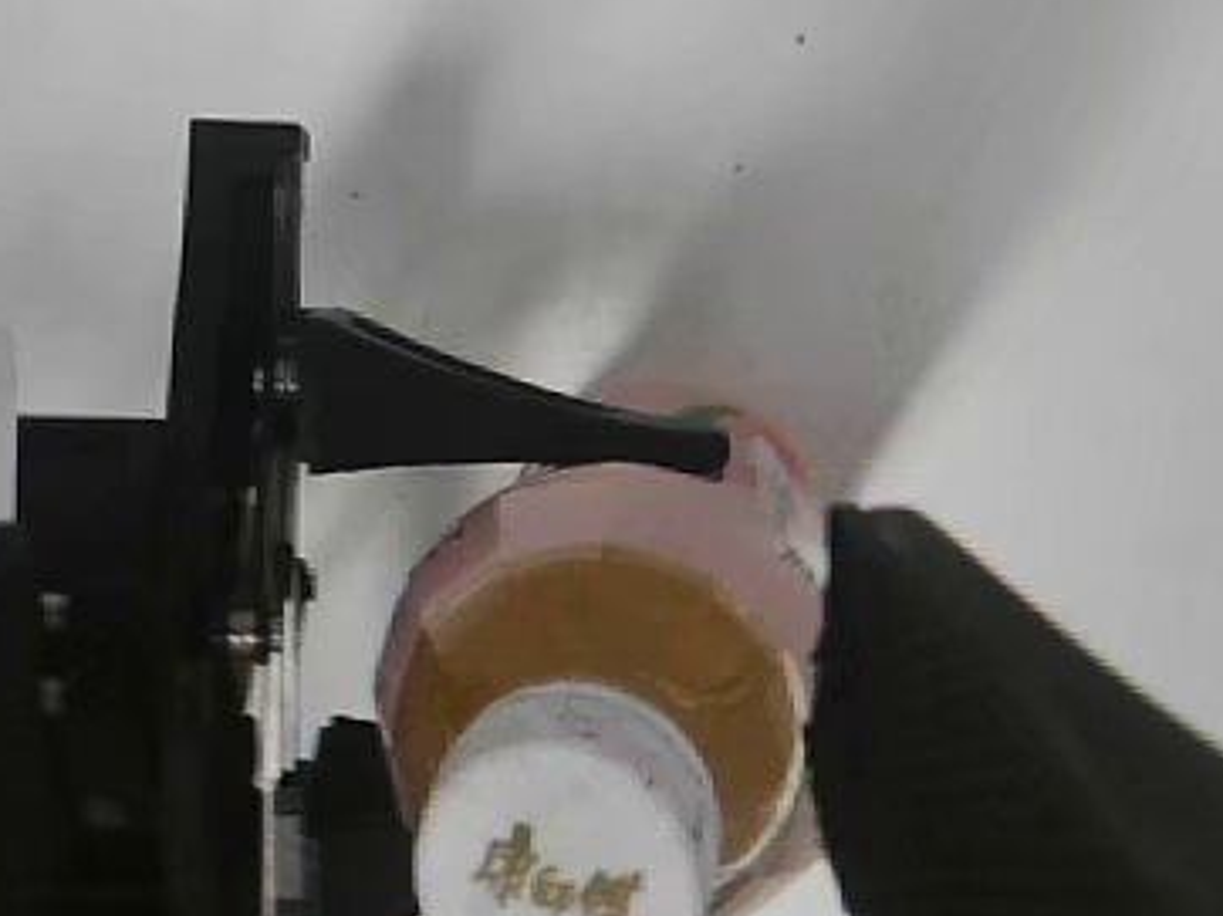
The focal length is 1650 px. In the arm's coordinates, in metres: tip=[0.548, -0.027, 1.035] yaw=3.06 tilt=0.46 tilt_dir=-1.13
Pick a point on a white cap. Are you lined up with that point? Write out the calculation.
White cap: at (569, 809)
Going straight down, the gripper lands at: (588, 465)
Error right in the image ≈ 0.005 m
Error up in the image ≈ -0.024 m
Image right, in the arm's axes = (cos(yaw), sin(yaw)) = (cos(3.06), sin(3.06)) = (-0.997, 0.082)
Image up, in the arm's axes = (-sin(yaw), cos(yaw)) = (-0.082, -0.997)
Move = error right · image right + error up · image up = 0.005 · (-0.997, 0.082) + (-0.024) · (-0.082, -0.997) = (-0.003, 0.024) m
Goal = tip + move = (0.548, -0.027) + (-0.003, 0.024) = (0.545, -0.003) m
Distance to move = √((-0.003)² + 0.024²) = 0.024 m
Lined up (within 0.02 m)? 0.024 ≥ 0.02, so no
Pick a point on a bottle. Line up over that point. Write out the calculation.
Bottle: at (599, 647)
Going straight down, the gripper lands at: (588, 465)
Error right in the image ≈ 0.003 m
Error up in the image ≈ -0.018 m
Image right, in the arm's axes = (cos(yaw), sin(yaw)) = (cos(3.06), sin(3.06)) = (-0.997, 0.082)
Image up, in the arm's axes = (-sin(yaw), cos(yaw)) = (-0.082, -0.997)
Move = error right · image right + error up · image up = 0.003 · (-0.997, 0.082) + (-0.018) · (-0.082, -0.997) = (-0.002, 0.018) m
Goal = tip + move = (0.548, -0.027) + (-0.002, 0.018) = (0.546, -0.009) m
Distance to move = √((-0.002)² + 0.018²) = 0.018 m
Lined up before moving (within 0.02 m)? 0.018 < 0.02, so yes
